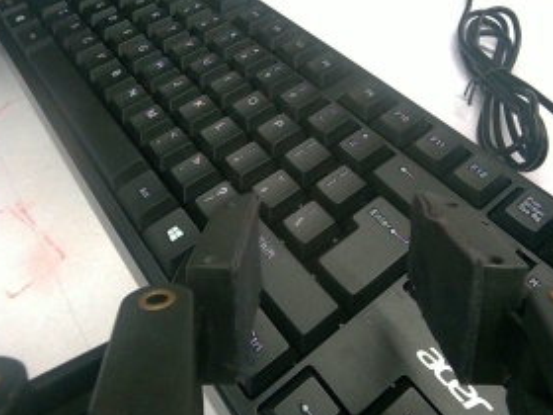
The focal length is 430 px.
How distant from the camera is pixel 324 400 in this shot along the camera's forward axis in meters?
0.115

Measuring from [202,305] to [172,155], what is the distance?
109 millimetres

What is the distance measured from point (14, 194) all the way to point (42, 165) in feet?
0.060

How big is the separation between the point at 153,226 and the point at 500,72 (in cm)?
17.1

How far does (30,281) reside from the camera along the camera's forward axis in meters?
0.166

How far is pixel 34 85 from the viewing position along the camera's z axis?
21.9cm

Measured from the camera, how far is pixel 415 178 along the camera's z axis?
0.502 ft

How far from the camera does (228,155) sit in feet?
0.575

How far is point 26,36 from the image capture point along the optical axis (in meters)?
0.237

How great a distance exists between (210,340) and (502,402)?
85mm

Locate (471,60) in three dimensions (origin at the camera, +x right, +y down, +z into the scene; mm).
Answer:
(99, -75, 213)

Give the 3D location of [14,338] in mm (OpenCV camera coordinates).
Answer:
(-91, 46, 153)

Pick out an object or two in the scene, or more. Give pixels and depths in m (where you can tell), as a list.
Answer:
- keyboard (176, 93): 0.194 m
- coiled cable (502, 93)

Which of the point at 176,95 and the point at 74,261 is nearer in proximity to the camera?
the point at 74,261

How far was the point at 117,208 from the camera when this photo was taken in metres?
0.167

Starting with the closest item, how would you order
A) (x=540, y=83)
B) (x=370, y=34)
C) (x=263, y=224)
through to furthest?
(x=263, y=224) < (x=540, y=83) < (x=370, y=34)

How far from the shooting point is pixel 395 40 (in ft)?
0.781

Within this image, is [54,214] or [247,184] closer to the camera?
[247,184]
